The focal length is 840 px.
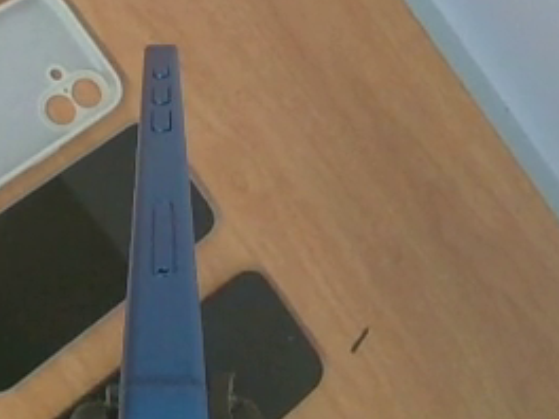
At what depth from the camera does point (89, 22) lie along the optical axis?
0.428 m

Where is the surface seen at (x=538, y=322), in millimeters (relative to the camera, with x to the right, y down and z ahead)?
(155, 68, 540)

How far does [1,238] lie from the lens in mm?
377

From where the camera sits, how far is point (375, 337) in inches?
18.85

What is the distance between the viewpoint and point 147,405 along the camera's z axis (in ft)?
0.271

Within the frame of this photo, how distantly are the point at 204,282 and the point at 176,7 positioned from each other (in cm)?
15.3

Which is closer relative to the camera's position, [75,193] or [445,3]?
[75,193]

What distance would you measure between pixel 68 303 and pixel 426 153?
0.245 m

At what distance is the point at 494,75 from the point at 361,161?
5.49 inches

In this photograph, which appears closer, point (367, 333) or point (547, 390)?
point (367, 333)

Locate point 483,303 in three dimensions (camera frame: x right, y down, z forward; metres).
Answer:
(0.119, 0.055, 0.522)

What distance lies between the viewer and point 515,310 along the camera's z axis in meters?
0.533

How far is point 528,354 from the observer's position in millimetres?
531

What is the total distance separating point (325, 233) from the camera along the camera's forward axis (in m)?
0.475

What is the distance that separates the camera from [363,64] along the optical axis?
51.4cm

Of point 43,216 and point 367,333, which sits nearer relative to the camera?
point 43,216

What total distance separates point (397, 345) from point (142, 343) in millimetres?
405
